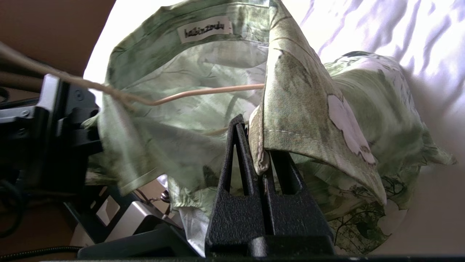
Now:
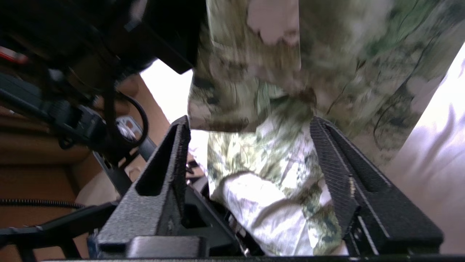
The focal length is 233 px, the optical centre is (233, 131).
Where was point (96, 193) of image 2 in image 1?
hidden
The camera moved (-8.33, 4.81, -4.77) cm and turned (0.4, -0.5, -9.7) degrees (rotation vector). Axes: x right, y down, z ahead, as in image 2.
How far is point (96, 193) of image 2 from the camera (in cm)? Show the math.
Same point in image 1: hidden, so can't triangulate
Estimated depth: about 157.2 cm
